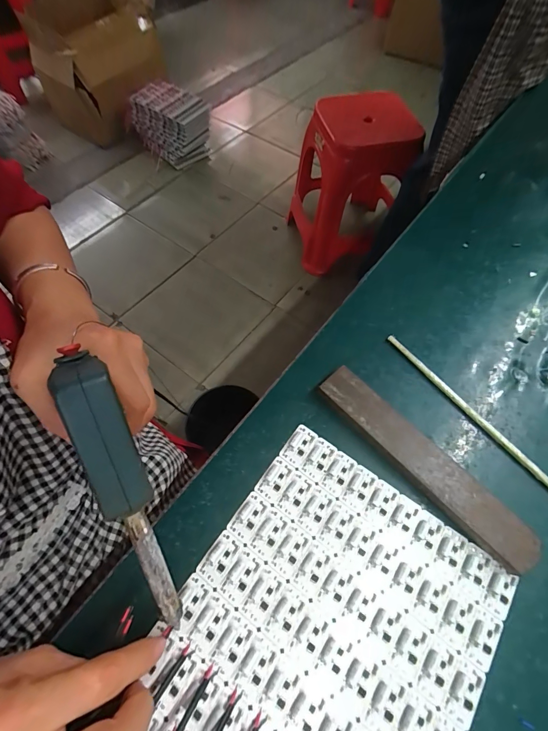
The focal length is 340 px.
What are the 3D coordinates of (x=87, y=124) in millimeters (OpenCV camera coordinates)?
(-771, -996, 1425)

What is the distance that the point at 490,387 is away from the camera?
0.330m

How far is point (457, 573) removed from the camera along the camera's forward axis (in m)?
0.257

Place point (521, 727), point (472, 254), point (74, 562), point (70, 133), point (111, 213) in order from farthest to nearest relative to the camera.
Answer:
point (70, 133) > point (111, 213) > point (472, 254) > point (74, 562) > point (521, 727)

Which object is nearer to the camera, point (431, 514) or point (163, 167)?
point (431, 514)

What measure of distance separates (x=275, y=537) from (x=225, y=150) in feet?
5.747

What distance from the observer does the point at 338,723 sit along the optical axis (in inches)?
8.57

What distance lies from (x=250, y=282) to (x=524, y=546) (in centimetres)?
112.1

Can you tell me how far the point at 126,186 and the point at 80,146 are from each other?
0.302m

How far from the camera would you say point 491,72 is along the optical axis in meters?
0.547

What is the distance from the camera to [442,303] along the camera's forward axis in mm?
374

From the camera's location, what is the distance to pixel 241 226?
133.5 centimetres

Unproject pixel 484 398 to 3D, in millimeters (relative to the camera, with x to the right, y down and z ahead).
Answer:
(199, 32, 325)

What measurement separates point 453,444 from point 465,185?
368mm

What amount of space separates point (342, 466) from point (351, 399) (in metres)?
0.058

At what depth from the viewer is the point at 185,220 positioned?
136.0 centimetres

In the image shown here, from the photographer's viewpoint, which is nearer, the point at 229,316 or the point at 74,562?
the point at 74,562

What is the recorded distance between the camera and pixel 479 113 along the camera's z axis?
598 millimetres

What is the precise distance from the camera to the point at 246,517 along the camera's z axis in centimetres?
27.0

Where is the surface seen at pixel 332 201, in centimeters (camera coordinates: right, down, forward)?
(19.4, -54.5, 114.5)

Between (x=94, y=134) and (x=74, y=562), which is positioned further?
(x=94, y=134)

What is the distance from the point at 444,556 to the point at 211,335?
39.00 inches

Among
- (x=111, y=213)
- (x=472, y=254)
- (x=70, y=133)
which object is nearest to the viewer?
(x=472, y=254)
